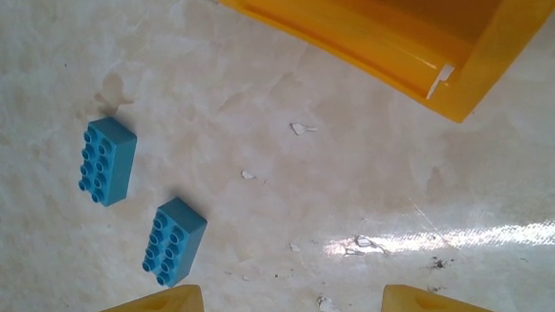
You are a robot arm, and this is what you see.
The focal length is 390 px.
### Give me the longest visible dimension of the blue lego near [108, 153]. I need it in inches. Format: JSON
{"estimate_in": 3}

